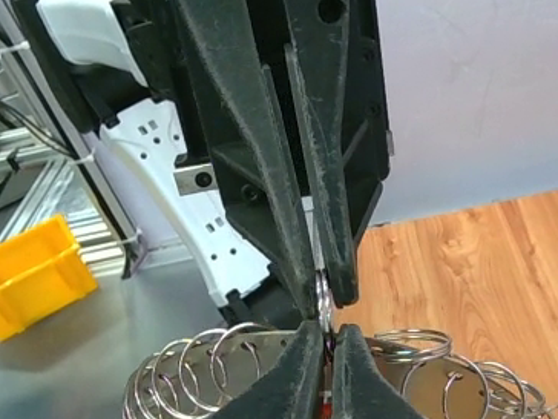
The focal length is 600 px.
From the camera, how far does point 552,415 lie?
0.517m

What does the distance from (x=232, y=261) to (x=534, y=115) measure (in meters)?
0.490

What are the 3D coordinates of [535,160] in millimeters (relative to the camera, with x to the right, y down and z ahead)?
(368, -72, 826)

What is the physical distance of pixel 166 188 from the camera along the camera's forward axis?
1.804ft

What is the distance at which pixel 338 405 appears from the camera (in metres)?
0.090

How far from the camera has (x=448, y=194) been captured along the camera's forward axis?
2.849ft

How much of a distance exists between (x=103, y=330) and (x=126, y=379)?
112mm

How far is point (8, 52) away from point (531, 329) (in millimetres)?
676

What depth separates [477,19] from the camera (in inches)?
28.65

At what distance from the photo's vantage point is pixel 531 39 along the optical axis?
73.5 cm

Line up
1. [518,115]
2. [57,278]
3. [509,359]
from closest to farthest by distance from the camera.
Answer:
1. [509,359]
2. [518,115]
3. [57,278]

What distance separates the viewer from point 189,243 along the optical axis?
0.562 metres

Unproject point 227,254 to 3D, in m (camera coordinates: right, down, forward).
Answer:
(-0.046, 0.041, 0.553)

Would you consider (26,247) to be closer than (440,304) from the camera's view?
No

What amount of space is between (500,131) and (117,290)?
587 mm

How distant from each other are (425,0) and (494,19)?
0.295 feet

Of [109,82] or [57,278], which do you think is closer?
[109,82]

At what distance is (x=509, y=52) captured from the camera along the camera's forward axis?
747 millimetres

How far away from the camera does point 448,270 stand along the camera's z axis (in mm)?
718

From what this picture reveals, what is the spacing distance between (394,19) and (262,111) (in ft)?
2.065

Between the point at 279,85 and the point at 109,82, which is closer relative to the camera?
the point at 279,85

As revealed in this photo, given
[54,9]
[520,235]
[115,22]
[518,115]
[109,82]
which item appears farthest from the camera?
[518,115]

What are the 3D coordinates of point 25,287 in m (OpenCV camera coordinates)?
(-0.336, 0.106, 0.836)
